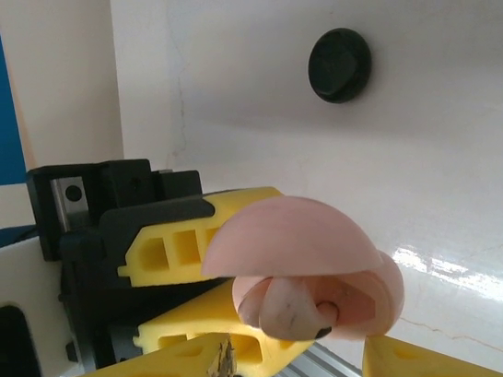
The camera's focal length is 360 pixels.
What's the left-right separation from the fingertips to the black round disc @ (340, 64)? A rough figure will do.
right by 3 cm
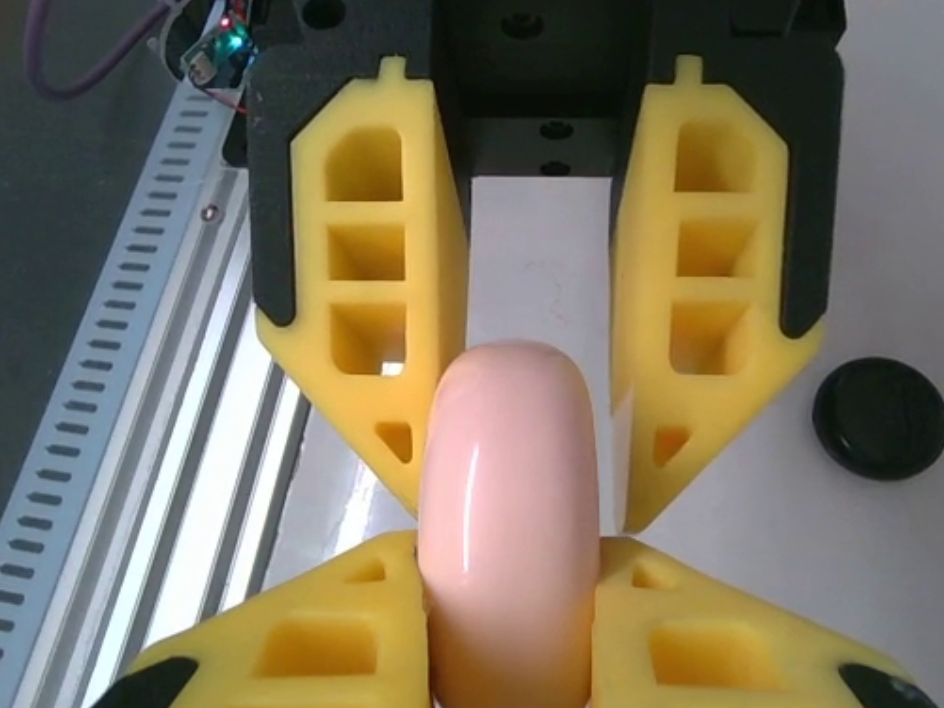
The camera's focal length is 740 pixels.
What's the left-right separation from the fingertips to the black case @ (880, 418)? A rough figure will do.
right by 14 cm
